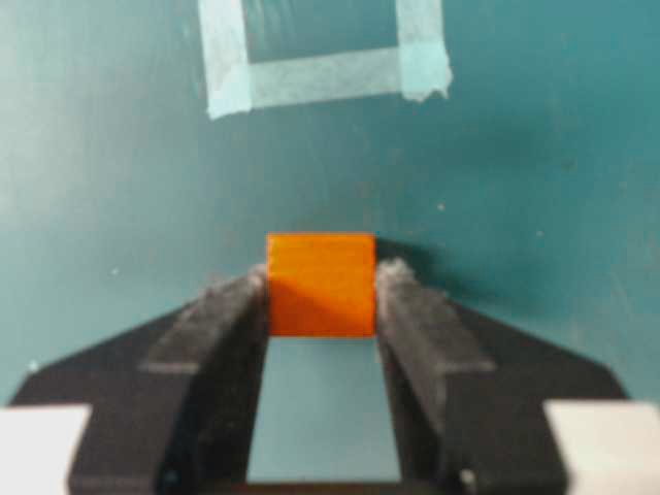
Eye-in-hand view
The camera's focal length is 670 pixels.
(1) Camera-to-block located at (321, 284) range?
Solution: 0.153 m
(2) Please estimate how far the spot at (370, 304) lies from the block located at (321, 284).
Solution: 0.012 m
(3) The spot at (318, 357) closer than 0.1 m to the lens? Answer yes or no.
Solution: no
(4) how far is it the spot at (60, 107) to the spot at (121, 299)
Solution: 0.054 m
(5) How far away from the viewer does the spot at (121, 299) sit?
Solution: 0.181 m
